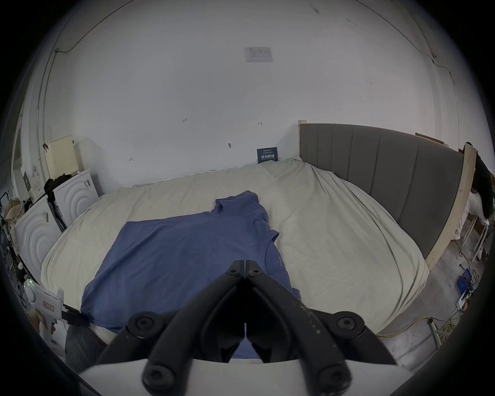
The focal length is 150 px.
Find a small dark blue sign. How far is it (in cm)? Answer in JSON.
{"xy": [265, 154], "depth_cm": 120.4}
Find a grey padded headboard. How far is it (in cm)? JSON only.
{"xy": [341, 149], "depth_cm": 57.9}
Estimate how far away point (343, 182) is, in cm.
57.4
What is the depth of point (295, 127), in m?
1.114
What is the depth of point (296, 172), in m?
0.806
